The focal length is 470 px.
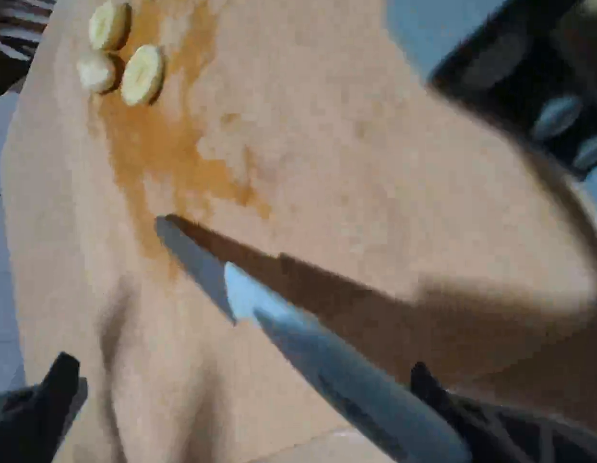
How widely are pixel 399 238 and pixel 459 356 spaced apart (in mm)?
38

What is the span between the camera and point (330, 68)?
0.550ft

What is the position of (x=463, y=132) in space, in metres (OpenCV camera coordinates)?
(0.046, -0.028, 0.133)

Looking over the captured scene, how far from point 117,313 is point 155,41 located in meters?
0.16

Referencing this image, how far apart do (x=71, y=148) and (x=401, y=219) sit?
289 mm

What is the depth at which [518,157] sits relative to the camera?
0.402 feet

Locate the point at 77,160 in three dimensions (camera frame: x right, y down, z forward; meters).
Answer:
(-0.161, -0.054, 0.328)

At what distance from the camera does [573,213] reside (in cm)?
12.5

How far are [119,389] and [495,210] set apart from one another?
0.23m

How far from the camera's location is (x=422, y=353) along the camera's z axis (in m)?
0.14

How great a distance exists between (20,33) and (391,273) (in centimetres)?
151.9

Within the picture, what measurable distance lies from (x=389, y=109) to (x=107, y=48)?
21.2cm

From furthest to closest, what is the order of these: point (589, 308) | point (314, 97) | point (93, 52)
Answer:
point (93, 52) → point (314, 97) → point (589, 308)

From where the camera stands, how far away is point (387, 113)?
0.15 metres

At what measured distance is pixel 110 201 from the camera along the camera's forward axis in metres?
0.28

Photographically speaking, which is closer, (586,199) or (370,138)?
(586,199)

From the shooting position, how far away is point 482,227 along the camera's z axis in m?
0.13

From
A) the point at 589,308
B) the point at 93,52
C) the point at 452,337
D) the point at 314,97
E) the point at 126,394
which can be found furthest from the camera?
the point at 93,52

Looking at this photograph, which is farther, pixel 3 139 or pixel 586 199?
pixel 3 139

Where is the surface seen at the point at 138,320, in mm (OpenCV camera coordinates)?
(-88, 49, 250)

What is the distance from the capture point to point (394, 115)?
0.488 feet

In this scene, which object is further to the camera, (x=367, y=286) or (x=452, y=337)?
(x=367, y=286)

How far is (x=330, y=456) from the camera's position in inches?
6.97
